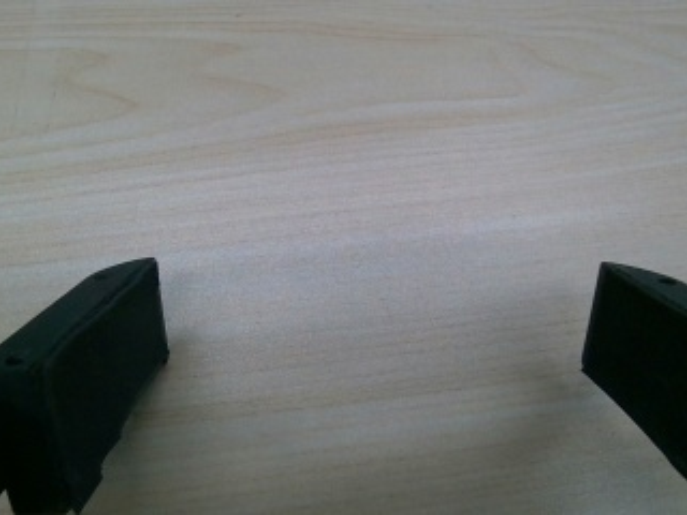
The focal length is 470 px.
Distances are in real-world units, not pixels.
The estimated distance from the point at (417,162) to the point at (314,41) is 5.6 centimeters.
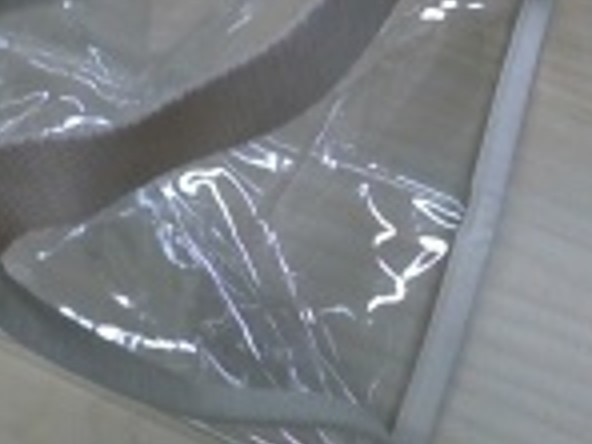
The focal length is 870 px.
The estimated distance from the point at (94,298) to the point at (302,270) is 6.5 centimeters.
